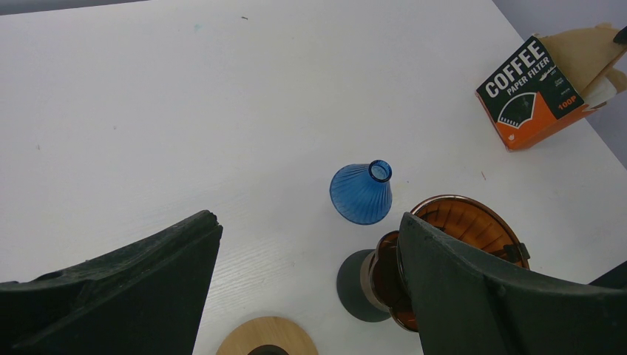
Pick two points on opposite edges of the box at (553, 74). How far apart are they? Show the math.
Physical size: about 14.3 cm
Edges: (532, 36), (578, 119)
Size in pixels = sqrt((578 - 532)^2 + (119 - 36)^2) = 95 px
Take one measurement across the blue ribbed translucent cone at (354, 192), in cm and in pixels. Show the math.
Physical size: about 8.5 cm
Edges: (330, 192), (391, 192)
Size in pixels = 391 - 330 = 61 px
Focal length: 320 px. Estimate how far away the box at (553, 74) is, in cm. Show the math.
Distance from the camera = focal length * physical size / size in pixels = 320 * 14.3 / 95 = 48.2 cm
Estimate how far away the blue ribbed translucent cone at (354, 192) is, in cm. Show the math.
Distance from the camera = focal length * physical size / size in pixels = 320 * 8.5 / 61 = 44.6 cm
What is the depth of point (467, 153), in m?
0.543
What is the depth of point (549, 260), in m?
0.491
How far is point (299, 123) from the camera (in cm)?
50.2
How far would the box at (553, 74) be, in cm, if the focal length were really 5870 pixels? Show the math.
Distance from the camera = focal length * physical size / size in pixels = 5870 * 14.3 / 95 = 883.6 cm
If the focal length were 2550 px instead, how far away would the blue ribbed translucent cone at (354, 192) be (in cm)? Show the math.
Distance from the camera = focal length * physical size / size in pixels = 2550 * 8.5 / 61 = 355.3 cm
